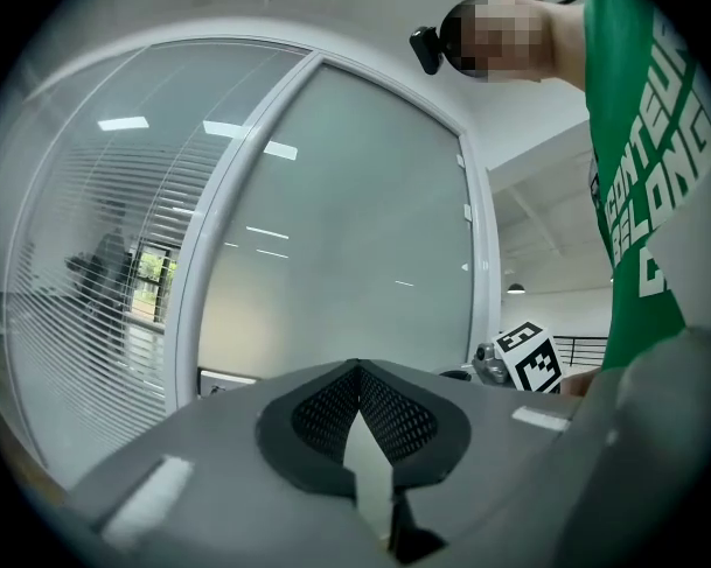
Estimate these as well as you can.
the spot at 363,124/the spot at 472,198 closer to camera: The spot at 363,124
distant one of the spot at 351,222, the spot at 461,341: The spot at 461,341
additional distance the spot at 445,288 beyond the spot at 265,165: 8.1 inches
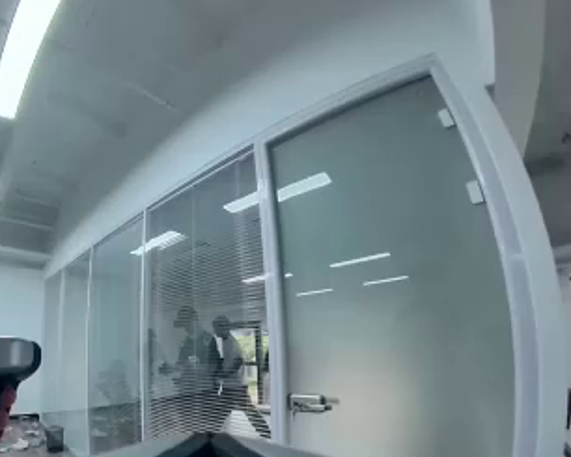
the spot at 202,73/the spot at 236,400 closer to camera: The spot at 236,400
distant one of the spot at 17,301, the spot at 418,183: The spot at 17,301
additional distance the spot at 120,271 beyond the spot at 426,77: 35.2 inches
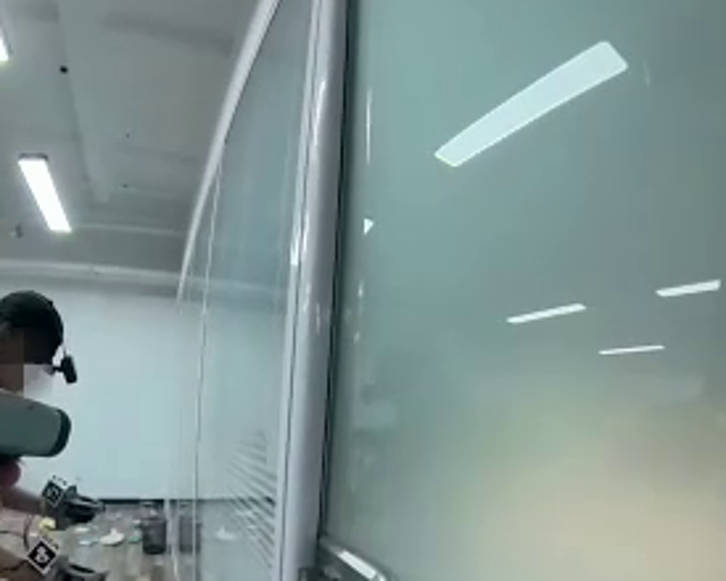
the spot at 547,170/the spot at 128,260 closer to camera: The spot at 547,170
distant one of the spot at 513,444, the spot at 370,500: The spot at 370,500
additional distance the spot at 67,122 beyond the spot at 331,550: 110.3 inches
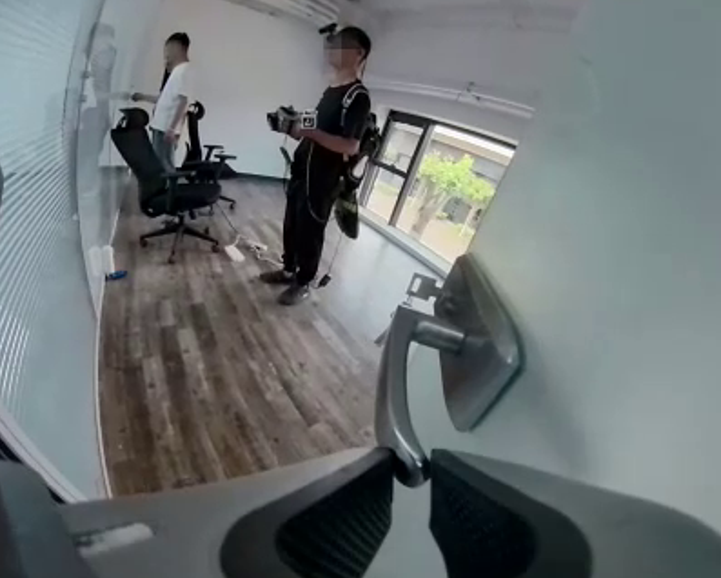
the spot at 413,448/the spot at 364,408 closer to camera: The spot at 413,448
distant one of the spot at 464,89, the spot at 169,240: The spot at 464,89
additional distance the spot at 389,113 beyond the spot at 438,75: 38.6 inches
